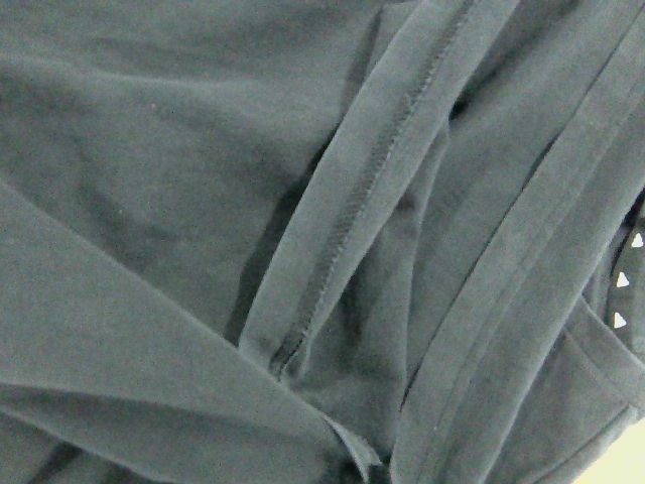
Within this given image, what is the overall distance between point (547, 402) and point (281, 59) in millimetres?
179

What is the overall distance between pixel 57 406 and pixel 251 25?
0.156m

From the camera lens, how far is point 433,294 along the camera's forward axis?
188 mm

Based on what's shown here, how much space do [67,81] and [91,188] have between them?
41 mm

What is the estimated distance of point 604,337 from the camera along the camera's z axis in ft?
0.644

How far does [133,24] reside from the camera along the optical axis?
0.180 meters

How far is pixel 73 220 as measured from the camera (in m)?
0.168

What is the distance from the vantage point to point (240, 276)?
0.582 ft

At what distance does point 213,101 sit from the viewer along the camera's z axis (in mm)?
178

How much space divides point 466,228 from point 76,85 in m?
0.161

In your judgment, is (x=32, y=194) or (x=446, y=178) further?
(x=446, y=178)

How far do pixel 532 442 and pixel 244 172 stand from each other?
15.9cm

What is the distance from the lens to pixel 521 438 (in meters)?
0.190

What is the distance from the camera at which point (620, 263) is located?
0.210m

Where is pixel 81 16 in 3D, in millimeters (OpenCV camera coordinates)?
(-93, -86, 178)

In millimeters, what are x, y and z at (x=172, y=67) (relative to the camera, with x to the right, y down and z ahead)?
(-59, -67, 181)

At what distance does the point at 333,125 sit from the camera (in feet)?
0.605

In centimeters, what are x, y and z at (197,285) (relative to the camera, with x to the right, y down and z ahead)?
(-4.8, 1.7, 17.5)

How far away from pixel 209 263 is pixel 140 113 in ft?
0.202
